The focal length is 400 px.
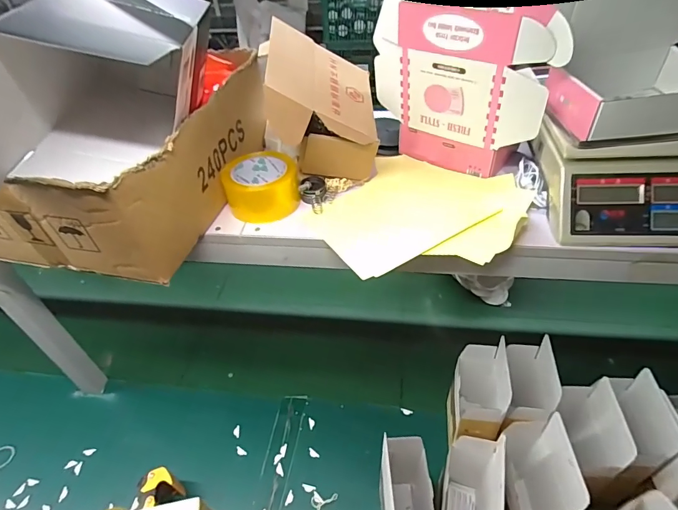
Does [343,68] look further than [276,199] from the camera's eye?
Yes

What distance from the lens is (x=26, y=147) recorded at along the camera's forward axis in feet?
1.444

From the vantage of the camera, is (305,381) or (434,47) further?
(305,381)

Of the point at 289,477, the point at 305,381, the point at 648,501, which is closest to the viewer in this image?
the point at 648,501

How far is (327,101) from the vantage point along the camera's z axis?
551 millimetres

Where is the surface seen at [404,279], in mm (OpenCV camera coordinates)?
(170, 62, 1037)

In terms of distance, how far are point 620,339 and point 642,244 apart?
1.838 feet

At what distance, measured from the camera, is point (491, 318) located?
1.045m

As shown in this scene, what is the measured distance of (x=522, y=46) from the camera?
1.514 feet

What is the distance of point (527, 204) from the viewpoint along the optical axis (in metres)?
0.552

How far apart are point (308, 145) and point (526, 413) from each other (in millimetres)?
510

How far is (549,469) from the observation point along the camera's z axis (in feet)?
1.982

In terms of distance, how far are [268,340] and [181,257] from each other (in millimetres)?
497

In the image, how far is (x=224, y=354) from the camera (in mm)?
947

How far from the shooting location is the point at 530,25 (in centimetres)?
44.6

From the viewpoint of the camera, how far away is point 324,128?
0.525m

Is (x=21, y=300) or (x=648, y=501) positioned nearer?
(x=648, y=501)

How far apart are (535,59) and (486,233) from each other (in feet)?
0.684

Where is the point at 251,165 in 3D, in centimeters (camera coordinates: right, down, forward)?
(-13.3, -13.6, 60.6)

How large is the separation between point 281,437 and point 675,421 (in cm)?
63.7

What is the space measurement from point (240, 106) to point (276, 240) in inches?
8.64

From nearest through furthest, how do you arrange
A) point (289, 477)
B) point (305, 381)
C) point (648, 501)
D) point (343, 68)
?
point (648, 501) < point (343, 68) < point (289, 477) < point (305, 381)

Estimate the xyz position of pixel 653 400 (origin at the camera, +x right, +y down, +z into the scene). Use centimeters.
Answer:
(46.0, 21.3, 58.8)
